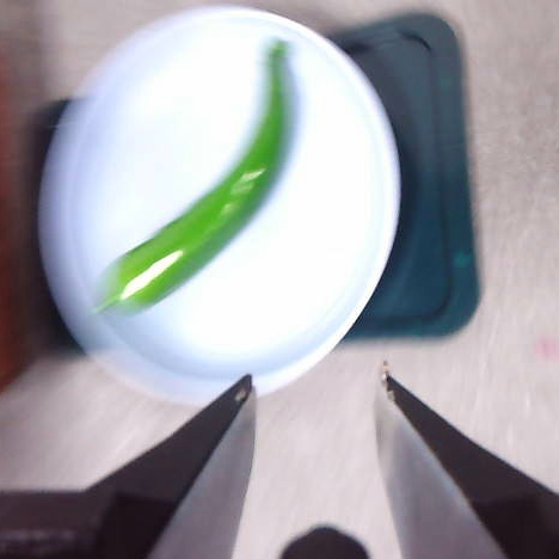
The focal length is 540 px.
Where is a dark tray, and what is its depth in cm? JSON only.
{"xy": [432, 227], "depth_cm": 25.5}
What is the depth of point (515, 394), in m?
0.24
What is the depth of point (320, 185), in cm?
27.0
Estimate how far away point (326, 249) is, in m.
0.27
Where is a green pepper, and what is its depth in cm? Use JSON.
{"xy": [204, 215], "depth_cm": 26.2}
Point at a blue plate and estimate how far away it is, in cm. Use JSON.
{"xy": [319, 239], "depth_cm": 27.1}
